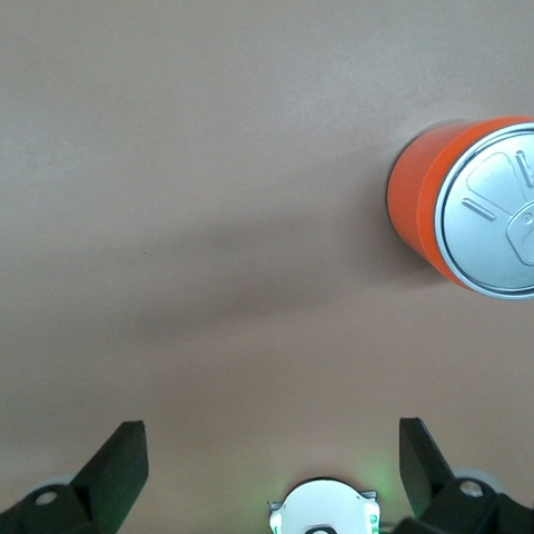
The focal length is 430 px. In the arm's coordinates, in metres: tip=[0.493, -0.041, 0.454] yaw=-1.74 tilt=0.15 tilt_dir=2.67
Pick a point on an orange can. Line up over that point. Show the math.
Orange can: pixel (503, 200)
Where the gripper would land: (306, 226)
Offset right in the picture ~ 0.186 m
Offset up in the picture ~ 0.058 m
Picture right, in the arm's axes = (cos(yaw), sin(yaw)) = (cos(-1.74), sin(-1.74)) = (-0.168, -0.986)
Picture up, in the arm's axes = (-sin(yaw), cos(yaw)) = (0.986, -0.168)
Move = offset right * picture right + offset up * picture up = 0.186 * (-0.168, -0.986) + 0.058 * (0.986, -0.168) = (0.026, -0.193) m
Target = tip + move = (0.493, -0.041) + (0.026, -0.193) = (0.519, -0.234) m
Distance to move = sqrt(0.026**2 + (-0.193)**2) = 0.195 m
Lined up already (within 0.02 m)? 0.195 >= 0.02, so no
